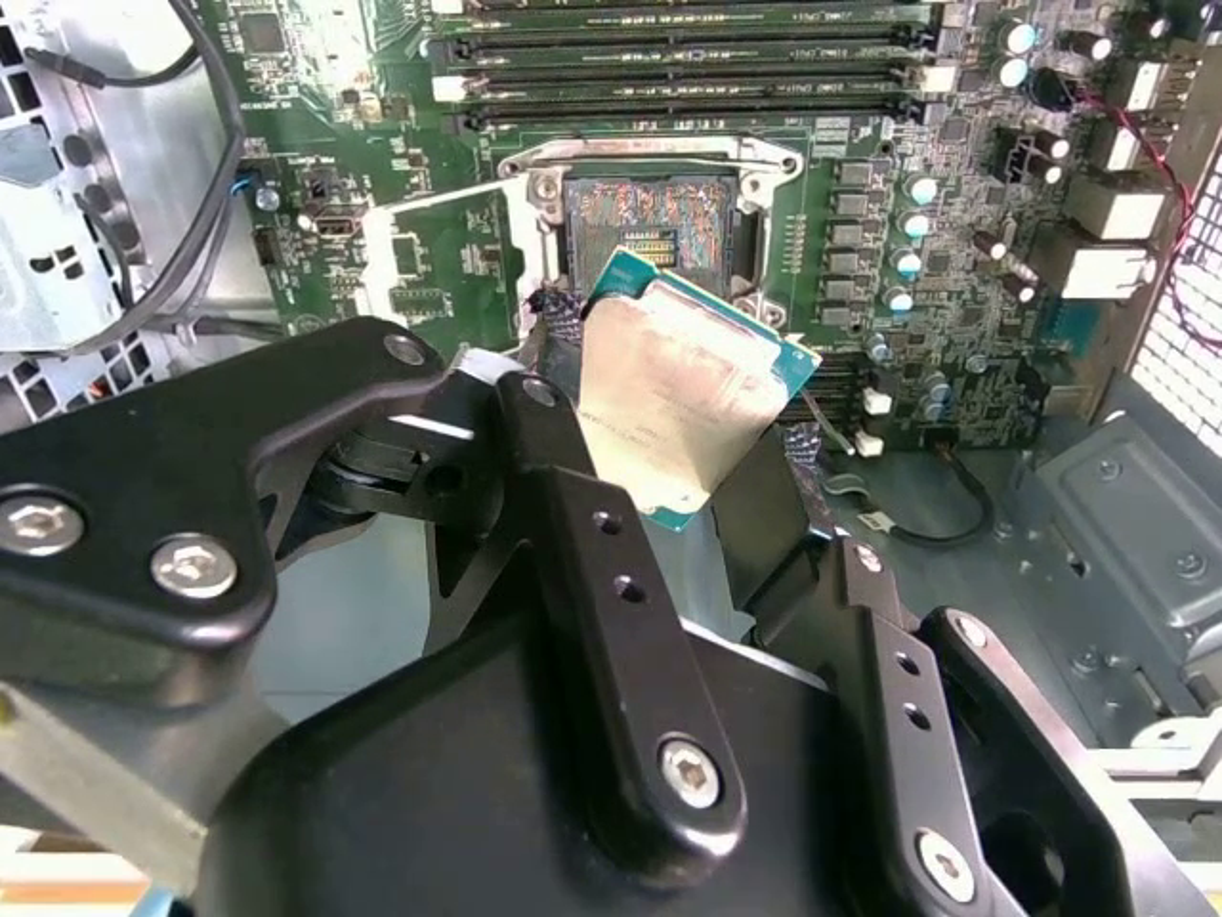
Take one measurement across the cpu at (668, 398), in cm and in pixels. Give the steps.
Actual size ~ 3.9 cm
Edge pixels: (583, 350), (750, 445)
Size in the image = sqrt((750 - 583)**2 + (445 - 350)**2) = 192 px
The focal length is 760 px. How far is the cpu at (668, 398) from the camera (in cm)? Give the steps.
Distance from the camera = focal length * actual size / size in the image = 760 * 3.9 / 192 = 15.4 cm
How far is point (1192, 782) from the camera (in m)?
0.199
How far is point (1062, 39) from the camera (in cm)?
22.9
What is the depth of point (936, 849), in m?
0.068
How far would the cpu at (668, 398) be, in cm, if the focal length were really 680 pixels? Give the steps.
Distance from the camera = focal length * actual size / size in the image = 680 * 3.9 / 192 = 13.8 cm
